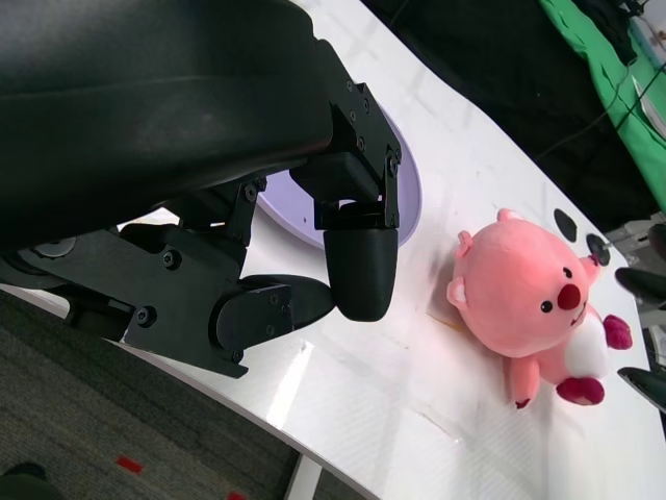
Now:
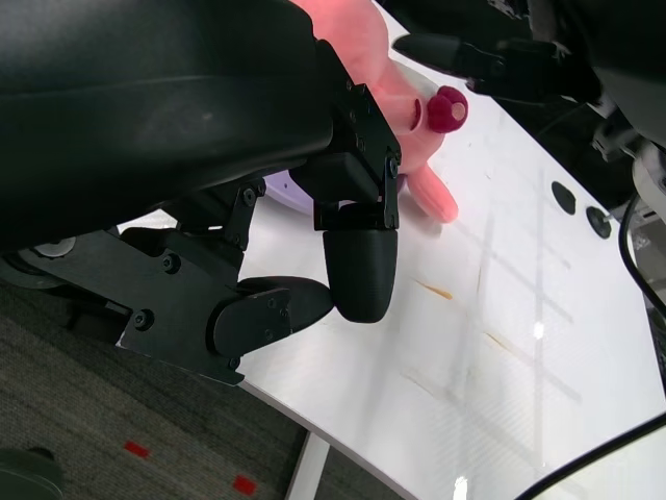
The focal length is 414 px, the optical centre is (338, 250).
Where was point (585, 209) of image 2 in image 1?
[585, 237]
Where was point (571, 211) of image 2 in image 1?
[573, 239]
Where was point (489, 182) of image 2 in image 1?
[496, 211]
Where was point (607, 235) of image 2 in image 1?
[606, 263]
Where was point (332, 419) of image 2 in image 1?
[349, 458]
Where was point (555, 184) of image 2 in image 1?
[557, 212]
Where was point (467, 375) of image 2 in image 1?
[476, 409]
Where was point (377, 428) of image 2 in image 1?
[391, 467]
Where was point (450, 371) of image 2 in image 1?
[460, 405]
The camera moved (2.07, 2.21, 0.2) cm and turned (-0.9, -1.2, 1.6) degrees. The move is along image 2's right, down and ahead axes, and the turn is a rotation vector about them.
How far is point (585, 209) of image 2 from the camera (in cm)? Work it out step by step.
In image 1: (585, 237)
Lens distortion: small
Corrected for the turn = (585, 237) rotated by (0.9, 1.2, -1.6) degrees = (597, 223)
Disparity in y = 223 − 209 = 14 px
Pixels from centre = 223 − 250 = -27 px
Depth = (focal length × move down − pixels from centre × move ahead) ÷ disparity = (414 × 2.21 − (-27) × 0.2) ÷ 14 = (914.94 − (-5.4)) ÷ 14 = 920.34 ÷ 14 = 65.7 cm
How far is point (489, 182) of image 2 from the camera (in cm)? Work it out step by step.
In image 1: (496, 211)
Lens distortion: small
Corrected for the turn = (496, 211) rotated by (0.9, 1.2, -1.6) degrees = (505, 200)
Disparity in y = 200 − 182 = 18 px
Pixels from centre = 200 − 250 = -50 px
Depth = (focal length × move down − pixels from centre × move ahead) ÷ disparity = (414 × 2.21 − (-50) × 0.2) ÷ 18 = (914.94 − (-10)) ÷ 18 = 924.94 ÷ 18 = 51.4 cm
